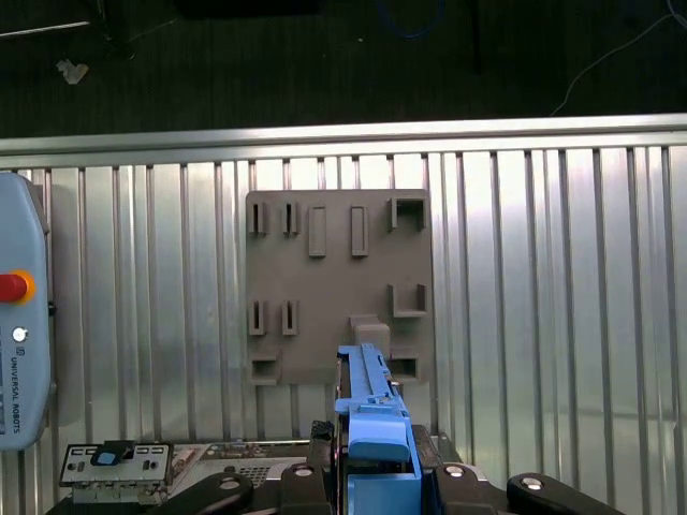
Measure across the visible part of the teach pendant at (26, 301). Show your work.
True size ≈ 28.4 cm
Opposite edges: (26, 181), (26, 449)
Apparent size = 449 - 181 = 268 px
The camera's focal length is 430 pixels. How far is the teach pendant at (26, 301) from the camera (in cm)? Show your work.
Depth = focal length × true size / apparent size = 430 × 28.4 / 268 = 45.6 cm
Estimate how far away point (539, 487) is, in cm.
10.2
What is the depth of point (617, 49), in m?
1.317
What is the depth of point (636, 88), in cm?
131.3
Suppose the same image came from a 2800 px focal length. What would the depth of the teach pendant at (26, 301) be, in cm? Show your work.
Depth = focal length × true size / apparent size = 2800 × 28.4 / 268 = 296.7 cm
